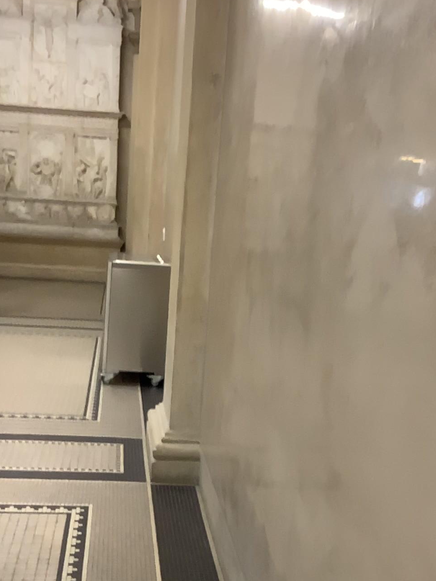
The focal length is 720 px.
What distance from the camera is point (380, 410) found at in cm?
138

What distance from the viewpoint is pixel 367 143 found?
1549mm

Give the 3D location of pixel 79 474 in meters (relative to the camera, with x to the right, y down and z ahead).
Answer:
(-0.76, 1.01, 3.92)

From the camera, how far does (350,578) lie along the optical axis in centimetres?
148

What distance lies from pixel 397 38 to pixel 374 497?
0.87 metres

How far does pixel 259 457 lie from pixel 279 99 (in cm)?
118

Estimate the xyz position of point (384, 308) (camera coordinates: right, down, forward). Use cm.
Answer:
(32, 4, 141)

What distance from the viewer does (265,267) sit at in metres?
2.52

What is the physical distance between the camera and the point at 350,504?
152cm

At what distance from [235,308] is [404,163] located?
1.72 m

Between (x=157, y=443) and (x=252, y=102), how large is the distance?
2.08 metres

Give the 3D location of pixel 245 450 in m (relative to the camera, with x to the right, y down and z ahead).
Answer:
(0.10, 0.59, 2.63)

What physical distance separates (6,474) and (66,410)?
1.07m

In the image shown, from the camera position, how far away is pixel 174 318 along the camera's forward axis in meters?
4.07

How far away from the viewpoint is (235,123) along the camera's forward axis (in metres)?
3.21

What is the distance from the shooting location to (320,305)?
6.10 feet

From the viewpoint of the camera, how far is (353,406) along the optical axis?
154cm
